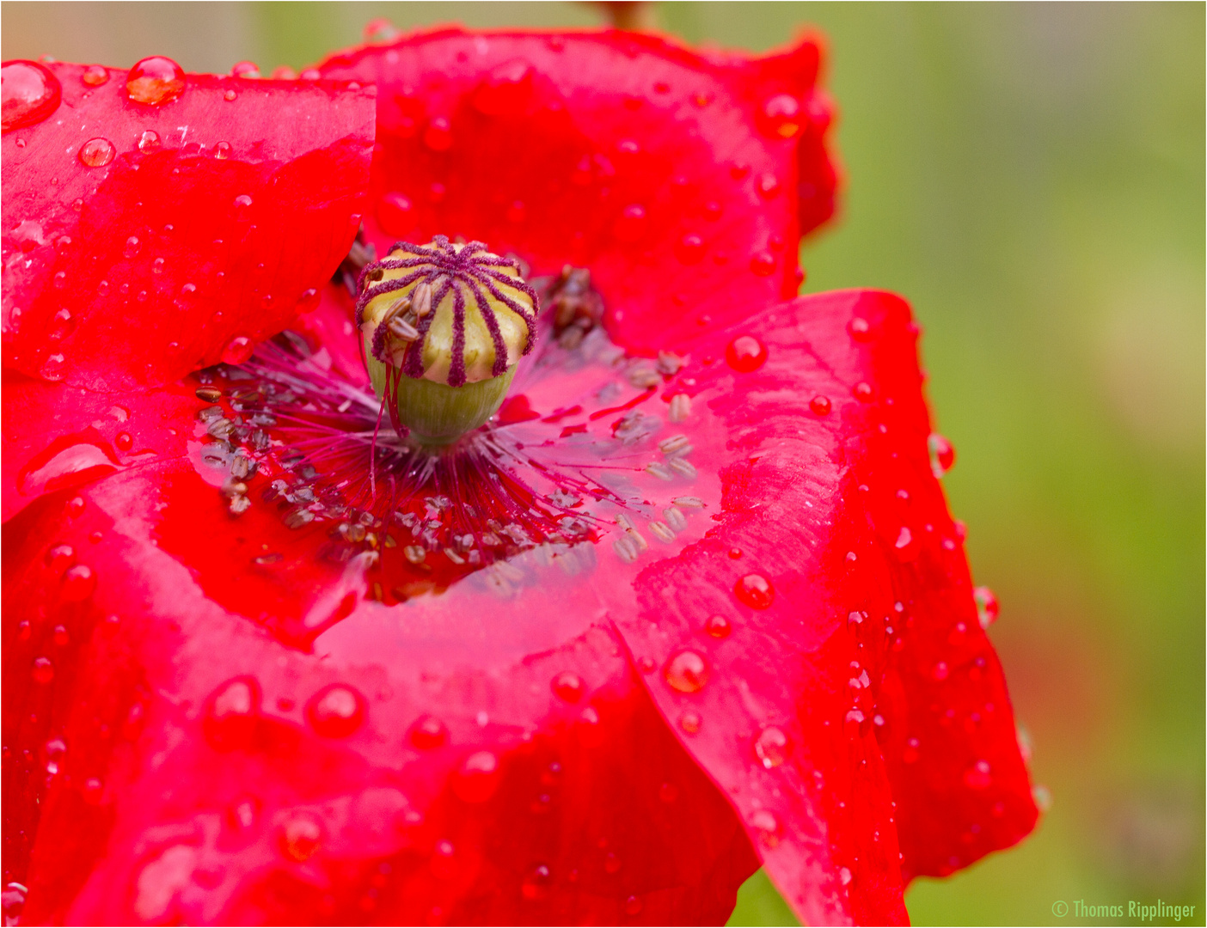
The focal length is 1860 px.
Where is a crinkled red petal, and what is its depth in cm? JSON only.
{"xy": [607, 163], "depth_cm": 11.4}
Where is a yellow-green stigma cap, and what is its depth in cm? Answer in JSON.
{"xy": [443, 332], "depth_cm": 9.5}
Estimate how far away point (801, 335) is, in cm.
10.4
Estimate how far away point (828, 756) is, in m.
0.086
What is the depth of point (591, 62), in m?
0.115
